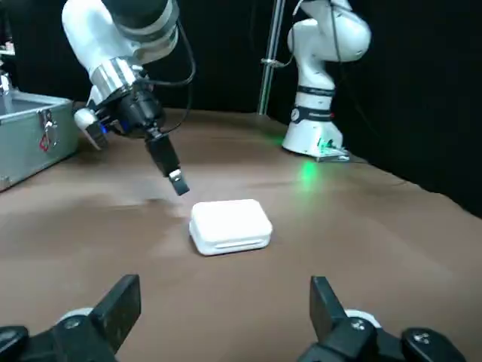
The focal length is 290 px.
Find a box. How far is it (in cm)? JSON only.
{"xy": [230, 225], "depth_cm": 40.9}
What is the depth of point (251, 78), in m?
1.503
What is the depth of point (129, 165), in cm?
66.0
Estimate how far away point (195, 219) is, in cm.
41.1
